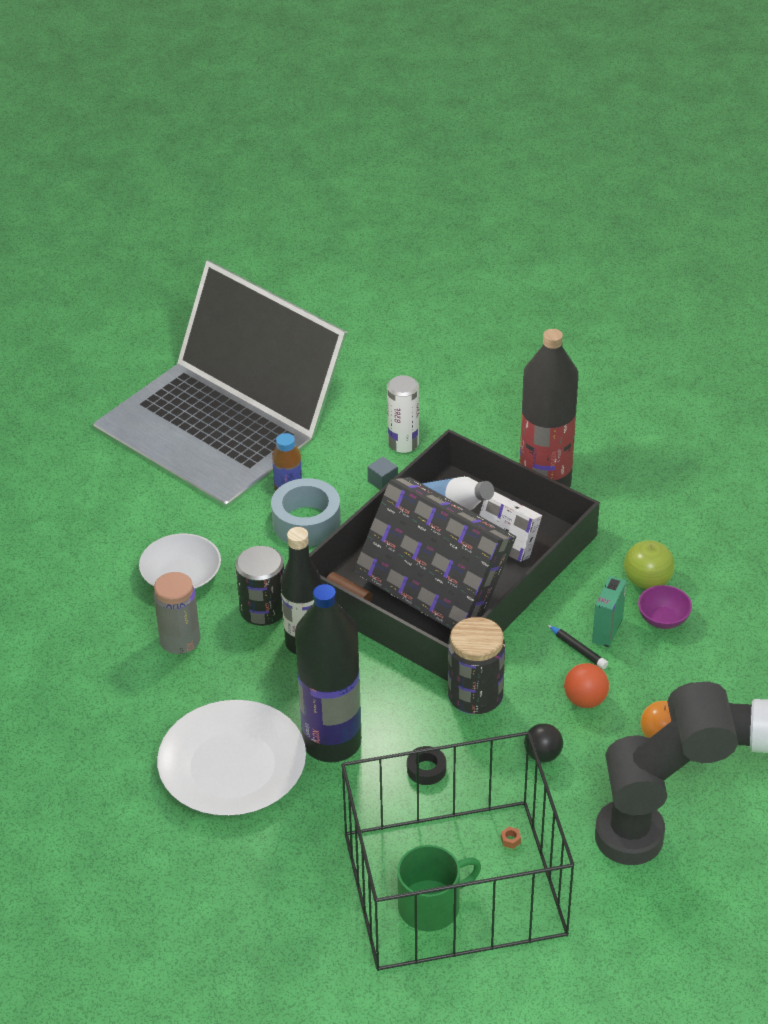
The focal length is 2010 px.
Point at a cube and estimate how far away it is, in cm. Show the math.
Pixel: (381, 472)
Endpoints: (369, 482), (391, 462)
Size in pixels = sqrt((391 - 369)^2 + (482 - 462)^2) = 30 px
Physical size ≈ 5.0 cm
Depth = focal length * physical size / size in pixels = 2010 * 5.0 / 30 = 335.0 cm
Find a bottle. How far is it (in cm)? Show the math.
Pixel: (286, 460)
Endpoints: (284, 433), (288, 481)
Size in pixels = sqrt((288 - 284)^2 + (481 - 433)^2) = 48 px
Physical size ≈ 8.2 cm
Depth = focal length * physical size / size in pixels = 2010 * 8.2 / 48 = 343.4 cm
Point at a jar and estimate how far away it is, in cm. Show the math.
Pixel: (176, 613)
Endpoints: (156, 615), (196, 610)
Size in pixels = sqrt((196 - 156)^2 + (615 - 610)^2) = 40 px
Physical size ≈ 6.2 cm
Depth = focal length * physical size / size in pixels = 2010 * 6.2 / 40 = 311.6 cm
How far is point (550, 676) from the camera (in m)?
3.043
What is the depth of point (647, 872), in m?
2.777
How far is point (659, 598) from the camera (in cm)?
314.0
